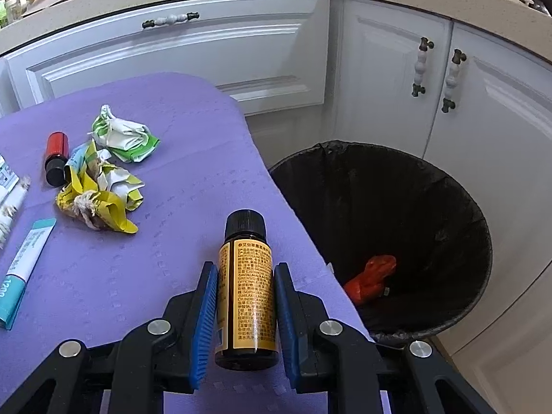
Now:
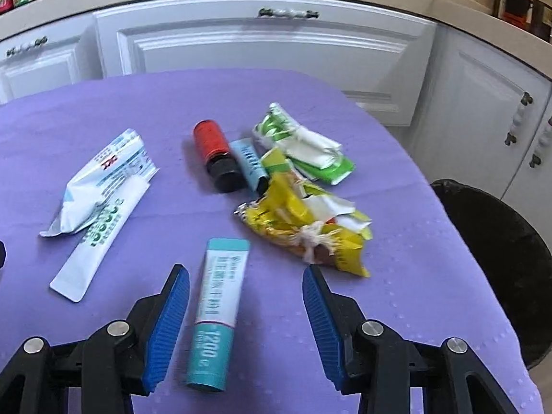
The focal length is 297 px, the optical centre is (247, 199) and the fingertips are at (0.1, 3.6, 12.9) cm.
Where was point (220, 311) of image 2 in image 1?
[17, 267]
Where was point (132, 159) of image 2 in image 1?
out of view
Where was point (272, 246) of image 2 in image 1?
[73, 220]
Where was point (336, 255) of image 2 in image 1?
[98, 216]
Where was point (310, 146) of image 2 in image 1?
[118, 133]
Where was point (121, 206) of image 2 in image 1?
out of view
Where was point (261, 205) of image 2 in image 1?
[67, 189]
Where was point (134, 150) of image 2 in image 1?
out of view
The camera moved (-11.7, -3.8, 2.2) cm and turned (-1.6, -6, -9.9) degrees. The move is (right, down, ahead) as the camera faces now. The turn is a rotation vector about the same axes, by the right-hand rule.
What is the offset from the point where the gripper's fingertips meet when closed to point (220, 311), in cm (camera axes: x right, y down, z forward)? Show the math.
Match in image 1: (17, 267)
Lens distortion: too large to triangulate
Depth by eye: about 13.0 cm
Right of the camera: about -1.2 cm
Down from the camera: about 5.2 cm
From the fingertips = (right, down, depth) - fingertips = (-1.2, 5.2, 13.0) - (0.1, 3.6, 12.9) = (-1.3, 1.6, 0.1) cm
Between the fingers? maybe
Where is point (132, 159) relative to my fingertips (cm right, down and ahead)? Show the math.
Match in image 1: out of view, so can't triangulate
Depth by eye: about 20.0 cm
Right of the camera: about -8.2 cm
Down from the camera: about -2.8 cm
From the fingertips = (right, down, depth) - fingertips = (-8.2, -2.8, 20.0) - (0.1, 3.6, 12.9) = (-8.3, -6.4, 7.1) cm
Between the fingers? no
